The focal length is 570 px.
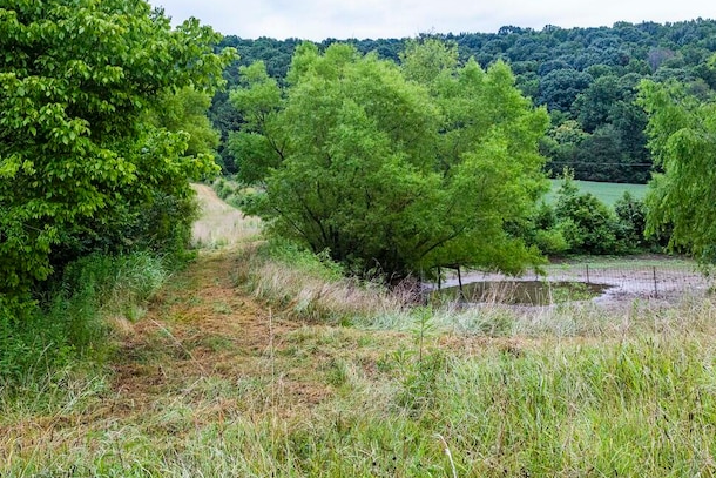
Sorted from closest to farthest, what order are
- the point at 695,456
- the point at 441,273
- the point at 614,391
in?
1. the point at 695,456
2. the point at 614,391
3. the point at 441,273

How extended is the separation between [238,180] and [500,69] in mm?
8744

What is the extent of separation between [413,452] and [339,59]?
1641cm

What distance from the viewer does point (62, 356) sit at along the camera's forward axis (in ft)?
16.9

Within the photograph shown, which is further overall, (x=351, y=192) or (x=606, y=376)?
(x=351, y=192)

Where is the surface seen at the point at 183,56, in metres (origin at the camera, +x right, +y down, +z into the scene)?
(-1.76, -1.84, 5.75)

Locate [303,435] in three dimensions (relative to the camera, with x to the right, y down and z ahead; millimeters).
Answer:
(-319, 1144, 3322)

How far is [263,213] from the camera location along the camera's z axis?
1666 centimetres

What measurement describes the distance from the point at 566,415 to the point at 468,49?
5791 centimetres

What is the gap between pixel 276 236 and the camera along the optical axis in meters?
16.3

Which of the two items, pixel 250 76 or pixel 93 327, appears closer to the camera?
pixel 93 327

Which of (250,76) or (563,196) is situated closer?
(250,76)

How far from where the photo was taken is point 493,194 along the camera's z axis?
45.5 feet

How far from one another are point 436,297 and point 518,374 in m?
9.43

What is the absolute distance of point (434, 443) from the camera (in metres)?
3.19

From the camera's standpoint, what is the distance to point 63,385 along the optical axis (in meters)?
4.77

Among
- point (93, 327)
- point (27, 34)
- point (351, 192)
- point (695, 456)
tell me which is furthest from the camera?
point (351, 192)

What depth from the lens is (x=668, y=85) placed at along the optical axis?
13562 mm

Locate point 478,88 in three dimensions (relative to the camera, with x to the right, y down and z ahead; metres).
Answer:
(3.51, -4.38, 16.66)

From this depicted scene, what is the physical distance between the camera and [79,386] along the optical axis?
4.56 m

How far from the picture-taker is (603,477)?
102 inches

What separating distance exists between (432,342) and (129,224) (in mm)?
8740

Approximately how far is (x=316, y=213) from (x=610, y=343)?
11.8 metres
